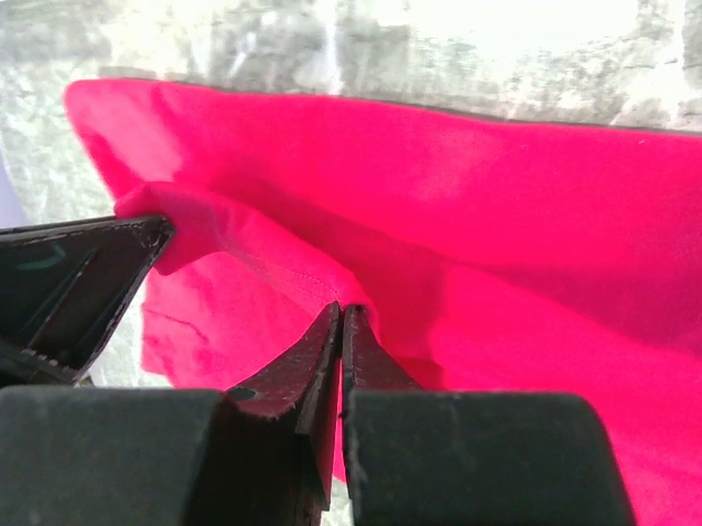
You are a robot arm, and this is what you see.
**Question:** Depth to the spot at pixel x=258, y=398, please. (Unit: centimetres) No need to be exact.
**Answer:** 7 centimetres

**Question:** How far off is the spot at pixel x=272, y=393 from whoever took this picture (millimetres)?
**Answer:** 75 millimetres

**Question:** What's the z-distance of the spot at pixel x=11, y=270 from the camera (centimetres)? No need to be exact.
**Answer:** 17 centimetres

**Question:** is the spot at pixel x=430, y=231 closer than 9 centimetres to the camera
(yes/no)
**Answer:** no

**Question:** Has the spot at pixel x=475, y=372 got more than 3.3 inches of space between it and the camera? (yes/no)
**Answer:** yes

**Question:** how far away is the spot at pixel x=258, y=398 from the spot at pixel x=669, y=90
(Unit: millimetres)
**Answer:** 125 millimetres

